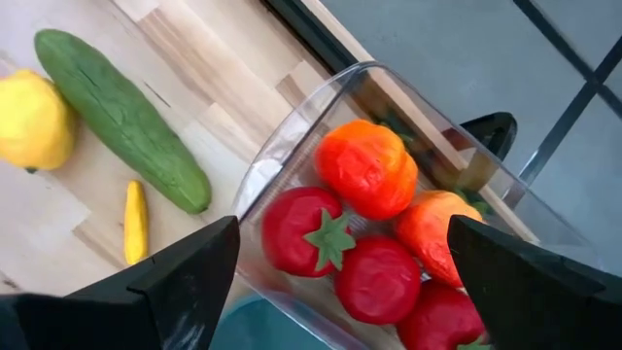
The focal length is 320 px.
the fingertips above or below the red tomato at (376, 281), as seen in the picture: Above
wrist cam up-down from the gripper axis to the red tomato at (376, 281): 96mm down
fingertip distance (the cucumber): 198mm
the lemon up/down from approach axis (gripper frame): 19mm up
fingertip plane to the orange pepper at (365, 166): 111mm
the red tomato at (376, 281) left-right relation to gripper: Right
